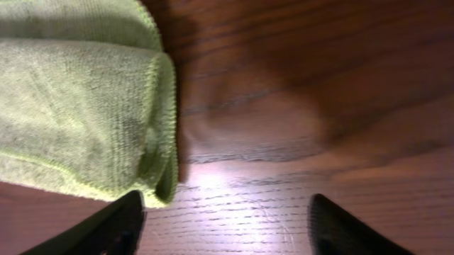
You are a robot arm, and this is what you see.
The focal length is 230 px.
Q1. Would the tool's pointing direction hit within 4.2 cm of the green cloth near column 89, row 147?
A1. No

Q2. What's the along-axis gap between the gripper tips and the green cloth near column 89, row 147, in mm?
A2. 26

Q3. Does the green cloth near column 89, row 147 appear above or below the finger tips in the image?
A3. Above

